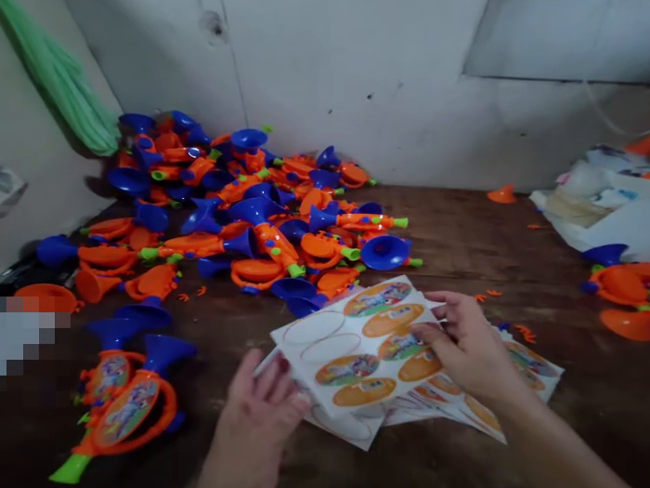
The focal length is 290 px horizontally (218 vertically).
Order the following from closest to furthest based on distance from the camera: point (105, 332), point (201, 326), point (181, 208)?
point (105, 332)
point (201, 326)
point (181, 208)

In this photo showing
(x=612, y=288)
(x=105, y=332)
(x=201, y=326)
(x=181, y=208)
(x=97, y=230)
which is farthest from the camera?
(x=181, y=208)

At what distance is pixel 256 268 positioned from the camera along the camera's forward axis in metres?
0.47

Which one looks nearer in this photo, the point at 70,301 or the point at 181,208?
the point at 70,301

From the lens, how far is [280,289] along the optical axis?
1.450 feet

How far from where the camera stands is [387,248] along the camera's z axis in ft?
1.47

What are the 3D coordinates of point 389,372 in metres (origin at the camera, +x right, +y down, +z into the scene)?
(0.064, 0.166, 0.270)

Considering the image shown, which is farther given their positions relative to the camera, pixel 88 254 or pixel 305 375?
pixel 88 254

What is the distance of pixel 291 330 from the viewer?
0.30 meters

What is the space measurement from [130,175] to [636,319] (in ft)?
3.12

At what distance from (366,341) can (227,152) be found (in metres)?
0.62

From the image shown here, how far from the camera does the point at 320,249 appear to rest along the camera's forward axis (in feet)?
1.48

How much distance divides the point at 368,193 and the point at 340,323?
0.56 m

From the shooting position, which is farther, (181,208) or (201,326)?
(181,208)

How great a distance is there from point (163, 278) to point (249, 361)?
0.852 ft

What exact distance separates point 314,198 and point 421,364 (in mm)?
469

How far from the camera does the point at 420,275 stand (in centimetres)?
51.3

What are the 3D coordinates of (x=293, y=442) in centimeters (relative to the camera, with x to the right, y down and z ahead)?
(-3.4, 28.7, 29.3)

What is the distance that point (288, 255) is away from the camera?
442 millimetres

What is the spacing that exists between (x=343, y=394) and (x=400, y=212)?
1.738ft

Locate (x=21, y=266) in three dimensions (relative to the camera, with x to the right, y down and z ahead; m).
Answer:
(-0.509, 0.052, 0.493)

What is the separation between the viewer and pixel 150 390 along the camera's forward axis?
0.29 m

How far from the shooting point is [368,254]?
0.42 meters
